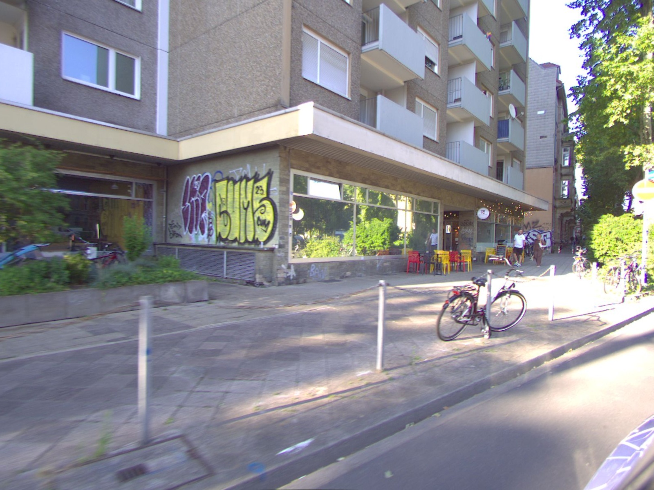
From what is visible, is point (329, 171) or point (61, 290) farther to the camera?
point (329, 171)

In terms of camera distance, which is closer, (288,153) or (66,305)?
(66,305)

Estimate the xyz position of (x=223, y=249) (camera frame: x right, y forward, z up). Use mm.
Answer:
(-2803, 10894, -109)

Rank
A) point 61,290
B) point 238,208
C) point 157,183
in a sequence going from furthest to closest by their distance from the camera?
point 157,183
point 238,208
point 61,290

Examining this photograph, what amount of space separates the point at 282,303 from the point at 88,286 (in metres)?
3.32

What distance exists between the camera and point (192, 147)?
39.0ft

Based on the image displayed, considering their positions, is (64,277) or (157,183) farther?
(157,183)

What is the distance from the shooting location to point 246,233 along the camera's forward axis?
10920 millimetres

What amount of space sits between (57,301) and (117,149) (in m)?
6.68

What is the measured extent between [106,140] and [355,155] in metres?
6.90

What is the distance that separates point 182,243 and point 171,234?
1698 millimetres

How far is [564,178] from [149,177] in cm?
4634

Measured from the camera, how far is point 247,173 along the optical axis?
35.8 ft

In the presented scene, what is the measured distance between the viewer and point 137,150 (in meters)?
11.4

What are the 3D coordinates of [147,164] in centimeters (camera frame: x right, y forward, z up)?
(-593, 1309, 255)

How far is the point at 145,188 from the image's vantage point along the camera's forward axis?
1361 centimetres

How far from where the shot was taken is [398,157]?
12.0 m

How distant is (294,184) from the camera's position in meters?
10.7

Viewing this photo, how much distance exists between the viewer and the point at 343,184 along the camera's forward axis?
12.9m

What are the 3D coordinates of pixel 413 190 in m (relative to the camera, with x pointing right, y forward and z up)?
(3.39, 16.10, 2.04)

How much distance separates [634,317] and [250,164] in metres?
9.12

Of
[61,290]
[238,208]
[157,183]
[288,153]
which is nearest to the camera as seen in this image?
[61,290]

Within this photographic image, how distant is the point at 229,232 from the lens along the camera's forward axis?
11457 millimetres
